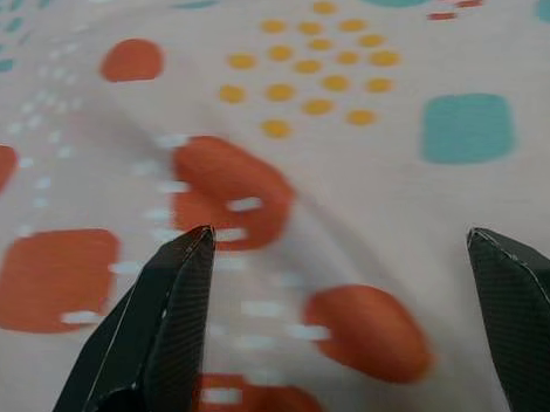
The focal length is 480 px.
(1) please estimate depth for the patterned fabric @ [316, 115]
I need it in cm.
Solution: From the lens, the patterned fabric @ [316, 115] is about 13.1 cm away.
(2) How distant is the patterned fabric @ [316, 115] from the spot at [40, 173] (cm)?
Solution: The Euclidean distance from the spot at [40, 173] to the patterned fabric @ [316, 115] measures 7.6 cm.
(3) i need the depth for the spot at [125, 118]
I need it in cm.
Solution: The distance between the lens and the spot at [125, 118] is 13.6 cm.
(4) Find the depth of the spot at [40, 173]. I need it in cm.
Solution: The camera depth at the spot at [40, 173] is 13.1 cm.
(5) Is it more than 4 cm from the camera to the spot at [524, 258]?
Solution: Yes.
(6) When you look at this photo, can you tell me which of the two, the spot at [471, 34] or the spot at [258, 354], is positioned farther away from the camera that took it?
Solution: Of the spot at [471, 34] and the spot at [258, 354], the more remote from the camera is the spot at [471, 34].
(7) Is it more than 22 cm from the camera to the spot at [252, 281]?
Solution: No.
